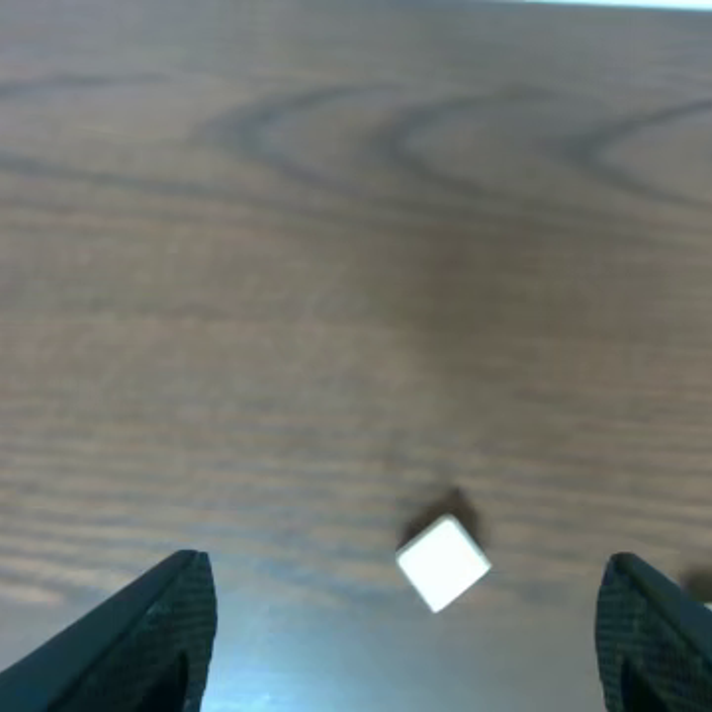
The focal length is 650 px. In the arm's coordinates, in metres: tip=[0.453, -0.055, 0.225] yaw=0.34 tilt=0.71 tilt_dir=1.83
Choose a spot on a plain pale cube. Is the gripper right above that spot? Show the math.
Plain pale cube: pixel (442, 560)
Spot straight below the gripper: (364, 539)
Gap right in the image: about 0.034 m
Gap up in the image: about -0.008 m
Image right, in the arm's axes = (cos(yaw), sin(yaw)) = (cos(0.34), sin(0.34)) = (0.943, 0.333)
Image up, in the arm's axes = (-sin(yaw), cos(yaw)) = (-0.333, 0.943)
Move = gap right * image right + gap up * image up = 0.034 * (0.943, 0.333) + (-0.008) * (-0.333, 0.943) = (0.035, 0.004) m
New position = tip + move = (0.453, -0.055) + (0.035, 0.004) = (0.488, -0.051) m
Length of the move = sqrt(0.035^2 + 0.004^2) = 0.035 m
Lined up (within 0.02 m)? 0.035 >= 0.02, so no
